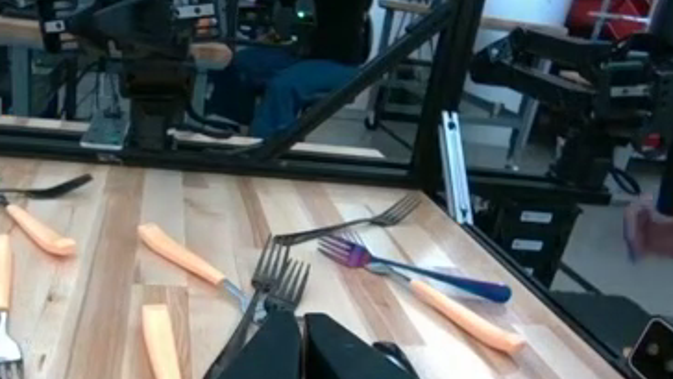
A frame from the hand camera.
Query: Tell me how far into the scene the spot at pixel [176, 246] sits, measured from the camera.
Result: About 510 mm
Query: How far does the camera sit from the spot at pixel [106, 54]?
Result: About 523 mm
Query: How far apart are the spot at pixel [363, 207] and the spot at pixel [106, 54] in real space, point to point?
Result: About 338 mm
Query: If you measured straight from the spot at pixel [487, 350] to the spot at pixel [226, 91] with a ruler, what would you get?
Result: About 2224 mm
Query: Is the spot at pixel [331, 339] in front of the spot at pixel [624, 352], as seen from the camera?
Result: Yes
